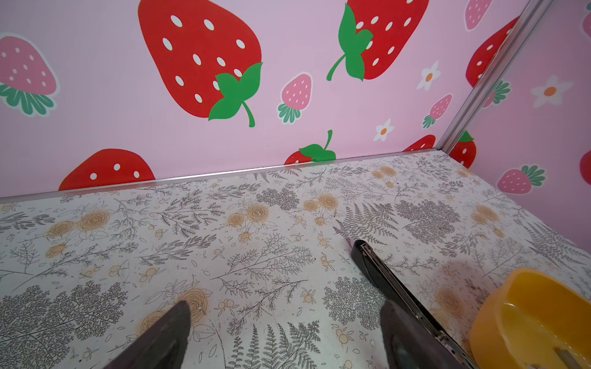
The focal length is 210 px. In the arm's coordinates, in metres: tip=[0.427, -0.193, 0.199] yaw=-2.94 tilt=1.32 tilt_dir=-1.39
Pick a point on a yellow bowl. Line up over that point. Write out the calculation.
Yellow bowl: at (518, 308)
Spot straight below the gripper: below the picture
Gap right in the picture ~ 0.365 m
Gap up in the picture ~ 0.086 m
Picture right, in the arm's axes = (cos(yaw), sin(yaw)) = (cos(-2.94), sin(-2.94)) = (-0.980, -0.200)
Picture up, in the arm's axes = (-sin(yaw), cos(yaw)) = (0.200, -0.980)
Move = gap right * picture right + gap up * picture up = 0.365 * (-0.980, -0.200) + 0.086 * (0.200, -0.980) = (-0.340, -0.157) m
Target = tip + move = (0.427, -0.193) + (-0.340, -0.157) = (0.087, -0.350) m
Distance to move = sqrt((-0.340)**2 + (-0.157)**2) = 0.374 m
Already lined up (within 0.02 m)? 0.374 >= 0.02, so no
